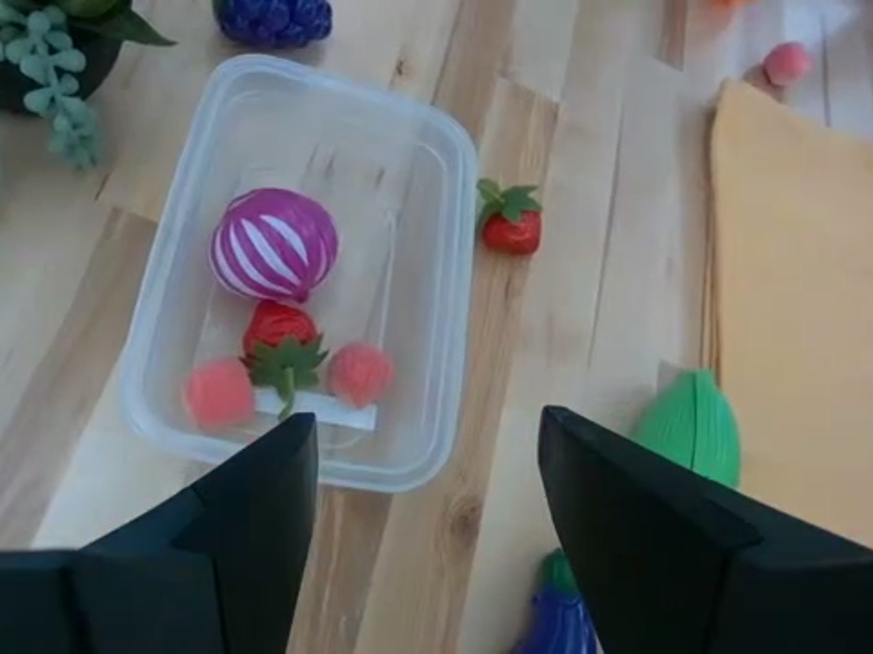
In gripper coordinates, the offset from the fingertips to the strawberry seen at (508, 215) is 0.058 metres to the right, 0.010 metres up and 0.202 metres forward.
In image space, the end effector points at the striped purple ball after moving up.
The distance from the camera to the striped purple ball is 0.229 metres.
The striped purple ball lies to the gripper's left.
